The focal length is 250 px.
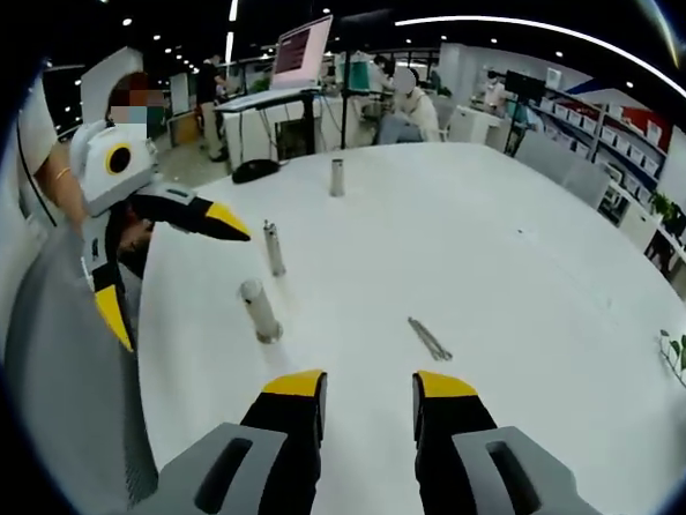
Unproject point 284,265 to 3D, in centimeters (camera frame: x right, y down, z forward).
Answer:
(-7.0, 0.9, 28.8)

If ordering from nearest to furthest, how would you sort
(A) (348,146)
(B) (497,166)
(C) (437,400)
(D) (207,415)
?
(C) (437,400), (D) (207,415), (B) (497,166), (A) (348,146)

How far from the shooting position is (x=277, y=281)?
0.882 feet

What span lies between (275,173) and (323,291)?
0.36 m

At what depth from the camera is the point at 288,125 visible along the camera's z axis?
2.22 m

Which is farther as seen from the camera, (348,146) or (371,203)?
(348,146)

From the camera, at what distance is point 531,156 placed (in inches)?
28.64

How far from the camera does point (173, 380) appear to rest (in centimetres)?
17.0

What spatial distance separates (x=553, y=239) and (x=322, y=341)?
18.03 inches

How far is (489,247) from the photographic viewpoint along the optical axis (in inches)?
12.46

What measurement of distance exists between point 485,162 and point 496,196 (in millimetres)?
297

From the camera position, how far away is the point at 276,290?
0.26 meters

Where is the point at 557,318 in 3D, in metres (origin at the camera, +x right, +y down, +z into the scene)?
(0.270, 0.075, 0.213)

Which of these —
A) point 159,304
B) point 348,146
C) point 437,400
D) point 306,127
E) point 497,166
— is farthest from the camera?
point 348,146

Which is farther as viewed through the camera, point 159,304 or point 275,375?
point 159,304

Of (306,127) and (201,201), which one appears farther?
(306,127)

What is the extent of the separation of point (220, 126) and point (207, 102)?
0.49 metres

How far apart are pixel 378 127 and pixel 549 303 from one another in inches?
86.04

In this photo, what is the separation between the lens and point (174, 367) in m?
0.18

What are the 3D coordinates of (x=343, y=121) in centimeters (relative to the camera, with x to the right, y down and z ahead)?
(-1.2, -110.8, 177.5)

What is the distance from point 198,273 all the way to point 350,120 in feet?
7.10

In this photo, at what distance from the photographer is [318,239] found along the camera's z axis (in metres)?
0.33

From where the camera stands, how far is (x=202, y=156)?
10.636ft
